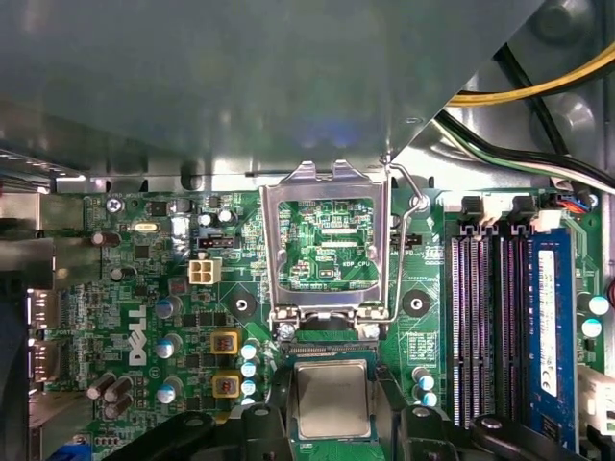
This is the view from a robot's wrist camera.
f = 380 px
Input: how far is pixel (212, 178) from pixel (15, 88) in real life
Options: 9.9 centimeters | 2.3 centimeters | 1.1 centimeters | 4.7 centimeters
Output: 9.9 centimeters
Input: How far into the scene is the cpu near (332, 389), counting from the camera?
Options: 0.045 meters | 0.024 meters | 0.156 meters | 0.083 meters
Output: 0.156 meters
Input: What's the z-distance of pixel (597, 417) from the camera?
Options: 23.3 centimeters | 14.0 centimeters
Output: 14.0 centimeters
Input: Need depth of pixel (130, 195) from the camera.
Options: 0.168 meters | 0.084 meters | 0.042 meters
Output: 0.168 meters
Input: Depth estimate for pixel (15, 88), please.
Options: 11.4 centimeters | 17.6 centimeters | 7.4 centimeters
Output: 7.4 centimeters
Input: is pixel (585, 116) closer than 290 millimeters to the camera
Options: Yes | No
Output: Yes
